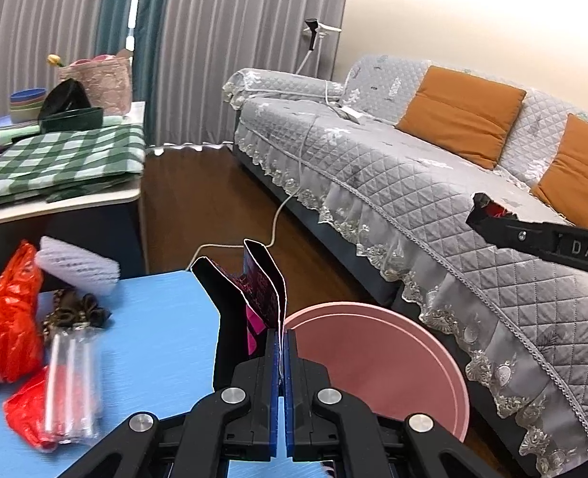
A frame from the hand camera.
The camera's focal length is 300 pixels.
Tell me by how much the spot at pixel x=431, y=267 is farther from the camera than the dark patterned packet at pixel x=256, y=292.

43.5 cm

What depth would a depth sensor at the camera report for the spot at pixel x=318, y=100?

167.3 cm

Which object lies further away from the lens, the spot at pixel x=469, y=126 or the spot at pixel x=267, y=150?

The spot at pixel x=267, y=150

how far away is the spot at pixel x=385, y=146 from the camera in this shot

72.3 cm

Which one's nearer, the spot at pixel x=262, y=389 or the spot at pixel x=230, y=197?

The spot at pixel x=262, y=389

